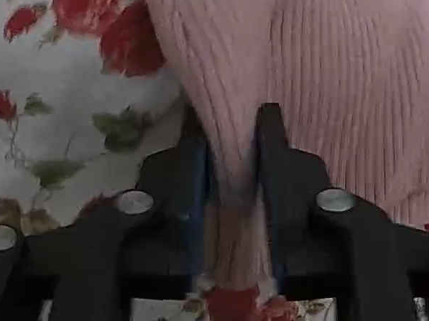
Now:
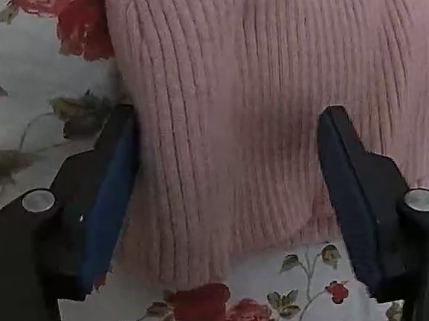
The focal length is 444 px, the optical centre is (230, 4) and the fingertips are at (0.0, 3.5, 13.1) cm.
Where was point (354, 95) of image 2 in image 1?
[371, 107]
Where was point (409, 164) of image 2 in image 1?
[423, 171]
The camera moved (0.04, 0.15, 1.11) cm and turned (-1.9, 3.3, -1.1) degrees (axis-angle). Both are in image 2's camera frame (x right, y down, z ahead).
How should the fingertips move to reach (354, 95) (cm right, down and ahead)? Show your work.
Same point in image 1: (371, 107)
Lens distortion: too large to triangulate
Depth by eye ≈ 12.9 cm
Right of the camera ≈ 3.8 cm
Down from the camera ≈ 2.8 cm
From the fingertips = (right, down, depth) − fingertips = (3.8, 2.8, 12.9) − (0.0, 3.5, 13.1) = (3.8, -0.7, -0.2) cm
Between the fingers? maybe
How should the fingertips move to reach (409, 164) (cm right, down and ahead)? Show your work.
Same point in image 1: (423, 171)
Lens distortion: too large to triangulate
Depth by eye ≈ 13.4 cm
Right of the camera ≈ 6.0 cm
Down from the camera ≈ 5.4 cm
From the fingertips = (right, down, depth) − fingertips = (6.0, 5.4, 13.4) − (0.0, 3.5, 13.1) = (6.0, 1.9, 0.3) cm
Between the fingers? no
